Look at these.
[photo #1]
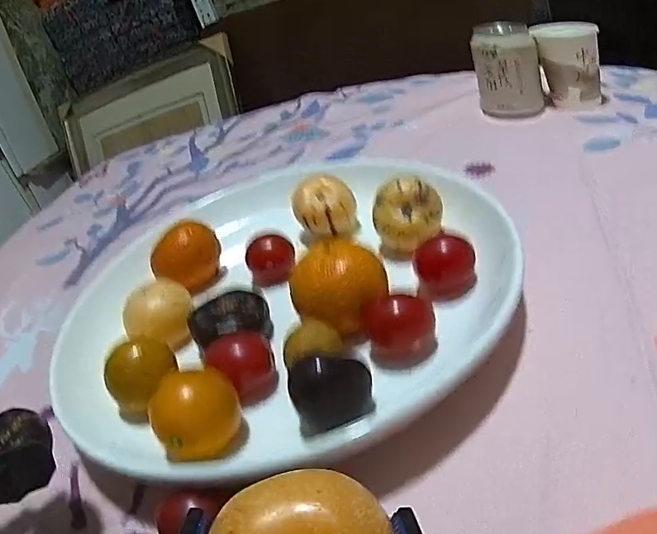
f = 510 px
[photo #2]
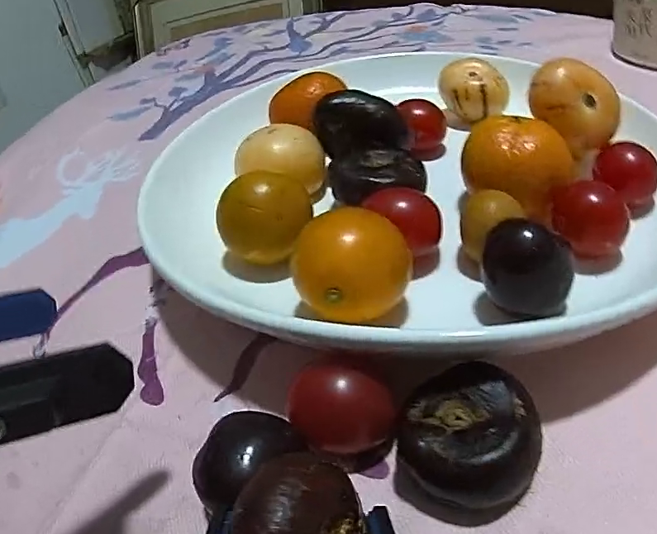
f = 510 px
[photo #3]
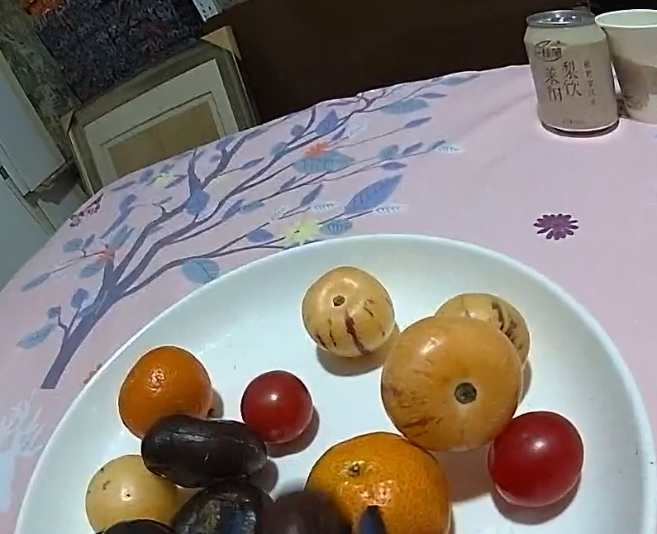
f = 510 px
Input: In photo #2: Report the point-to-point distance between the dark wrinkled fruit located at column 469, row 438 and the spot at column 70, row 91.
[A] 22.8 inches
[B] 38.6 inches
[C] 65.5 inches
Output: [C]
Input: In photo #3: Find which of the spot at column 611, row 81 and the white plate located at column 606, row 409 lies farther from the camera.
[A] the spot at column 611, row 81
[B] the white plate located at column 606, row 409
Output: [A]
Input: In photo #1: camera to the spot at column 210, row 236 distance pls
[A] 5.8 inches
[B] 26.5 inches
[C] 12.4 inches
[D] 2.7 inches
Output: [C]
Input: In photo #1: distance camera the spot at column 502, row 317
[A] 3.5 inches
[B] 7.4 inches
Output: [B]
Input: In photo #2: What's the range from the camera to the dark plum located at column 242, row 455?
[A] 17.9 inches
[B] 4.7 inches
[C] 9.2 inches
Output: [B]
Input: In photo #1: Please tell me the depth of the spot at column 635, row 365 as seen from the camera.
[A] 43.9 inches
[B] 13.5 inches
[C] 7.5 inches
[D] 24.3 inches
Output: [C]
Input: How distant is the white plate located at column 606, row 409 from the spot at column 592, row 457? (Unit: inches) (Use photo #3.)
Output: 0.6 inches
